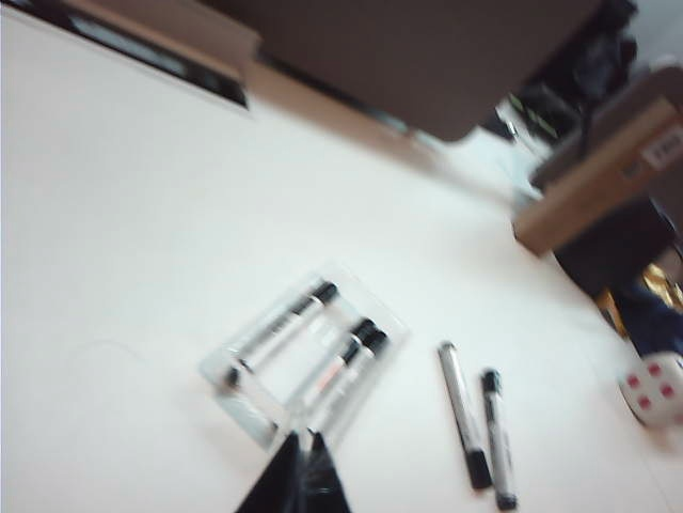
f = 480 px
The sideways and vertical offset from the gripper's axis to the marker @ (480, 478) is 11.7 cm right and 28.1 cm down.
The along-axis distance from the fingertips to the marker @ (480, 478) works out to 20.5 cm.
